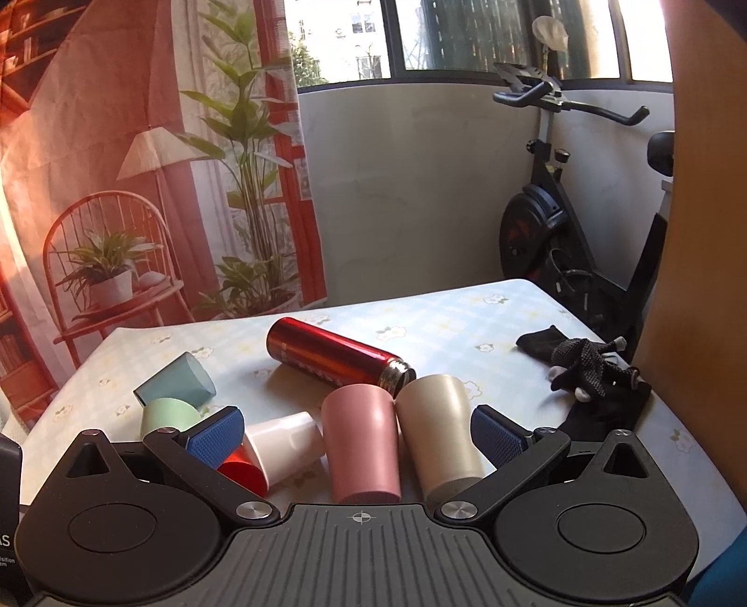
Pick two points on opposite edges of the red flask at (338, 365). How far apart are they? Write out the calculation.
True size ~ 5.5 cm
Edges: (332, 382), (348, 338)
Size in the image = sqrt((348 - 332)**2 + (382 - 338)**2) = 47 px
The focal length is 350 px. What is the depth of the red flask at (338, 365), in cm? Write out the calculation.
Distance = focal length * true size / size in the image = 350 * 5.5 / 47 = 41.0 cm
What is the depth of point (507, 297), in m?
0.57
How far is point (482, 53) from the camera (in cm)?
122.1
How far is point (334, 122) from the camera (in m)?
1.23
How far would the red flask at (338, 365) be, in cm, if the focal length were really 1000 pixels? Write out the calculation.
Distance = focal length * true size / size in the image = 1000 * 5.5 / 47 = 117.0 cm
